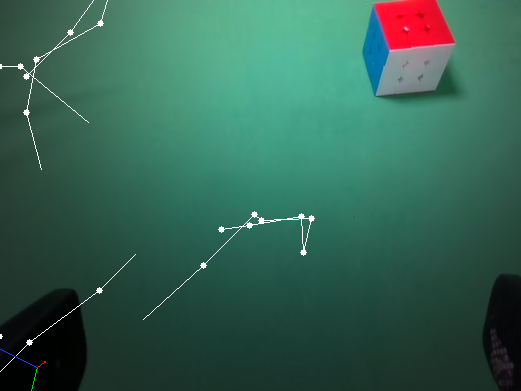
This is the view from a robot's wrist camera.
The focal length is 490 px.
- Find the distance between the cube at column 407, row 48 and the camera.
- roughly 40.1 cm
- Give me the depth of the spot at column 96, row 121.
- roughly 45.1 cm
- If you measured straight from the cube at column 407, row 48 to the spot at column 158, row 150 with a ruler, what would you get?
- roughly 22.4 cm
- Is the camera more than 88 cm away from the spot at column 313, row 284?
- nope
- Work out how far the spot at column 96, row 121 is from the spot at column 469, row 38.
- roughly 36.6 cm
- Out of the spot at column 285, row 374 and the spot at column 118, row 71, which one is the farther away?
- the spot at column 118, row 71
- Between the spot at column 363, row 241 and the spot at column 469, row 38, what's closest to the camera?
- the spot at column 363, row 241
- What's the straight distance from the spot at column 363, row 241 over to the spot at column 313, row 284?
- roughly 5.3 cm
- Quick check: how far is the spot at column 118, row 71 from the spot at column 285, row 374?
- roughly 32.3 cm
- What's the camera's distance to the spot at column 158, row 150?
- roughly 43.2 cm
